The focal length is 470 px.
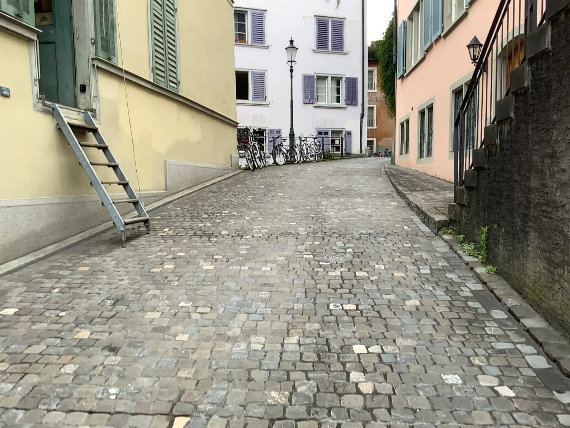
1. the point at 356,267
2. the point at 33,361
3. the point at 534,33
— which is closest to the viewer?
the point at 33,361

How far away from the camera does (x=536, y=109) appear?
315 centimetres

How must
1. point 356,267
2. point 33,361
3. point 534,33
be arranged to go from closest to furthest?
1. point 33,361
2. point 534,33
3. point 356,267

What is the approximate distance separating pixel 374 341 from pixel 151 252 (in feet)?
8.56

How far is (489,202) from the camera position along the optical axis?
399 cm

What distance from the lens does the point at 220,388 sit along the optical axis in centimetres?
236

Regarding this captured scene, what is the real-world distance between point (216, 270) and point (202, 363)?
1574mm

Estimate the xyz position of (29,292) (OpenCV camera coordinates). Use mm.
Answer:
(-1935, 599, 3648)

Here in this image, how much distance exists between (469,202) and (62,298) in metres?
3.64

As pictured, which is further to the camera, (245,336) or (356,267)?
(356,267)

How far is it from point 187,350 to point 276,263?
168 cm

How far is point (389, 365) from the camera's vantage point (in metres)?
2.58

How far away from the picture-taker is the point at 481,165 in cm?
419

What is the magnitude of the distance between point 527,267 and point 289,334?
68.0 inches

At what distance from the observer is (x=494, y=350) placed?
9.00 ft

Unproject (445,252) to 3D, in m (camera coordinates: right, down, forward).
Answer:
(1.62, 0.37, 4.66)

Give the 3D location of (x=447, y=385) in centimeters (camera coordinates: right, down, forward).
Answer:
(84, 87, 239)

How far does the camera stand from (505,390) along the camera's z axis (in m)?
2.36

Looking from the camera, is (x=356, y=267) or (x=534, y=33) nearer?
(x=534, y=33)

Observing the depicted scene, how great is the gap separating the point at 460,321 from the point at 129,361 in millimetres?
2078

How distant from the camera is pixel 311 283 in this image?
379cm

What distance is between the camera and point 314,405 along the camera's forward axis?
2219mm
